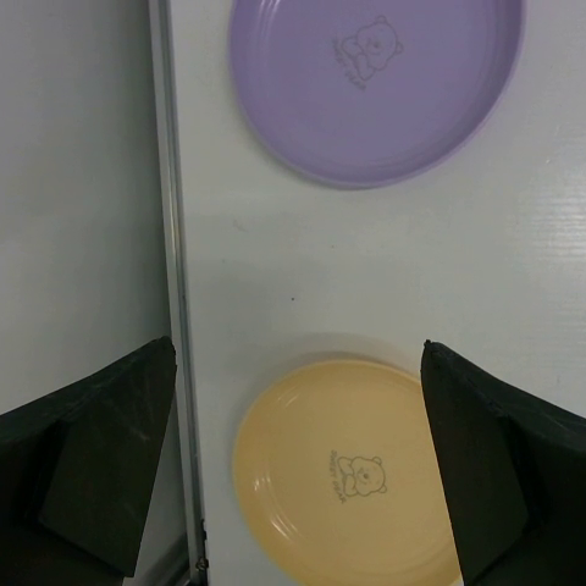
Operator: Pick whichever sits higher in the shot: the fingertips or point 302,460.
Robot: The fingertips are higher in the shot.
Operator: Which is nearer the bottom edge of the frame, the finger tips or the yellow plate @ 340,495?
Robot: The yellow plate @ 340,495 is closer to the bottom edge than the finger tips.
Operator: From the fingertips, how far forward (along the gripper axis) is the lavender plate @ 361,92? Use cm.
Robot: 24.5 centimetres along the approach axis.
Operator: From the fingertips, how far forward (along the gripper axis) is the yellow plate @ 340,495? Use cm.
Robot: 4.1 centimetres along the approach axis.
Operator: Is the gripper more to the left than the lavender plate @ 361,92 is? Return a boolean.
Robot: True
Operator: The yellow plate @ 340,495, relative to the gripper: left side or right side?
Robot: Hmm, right.
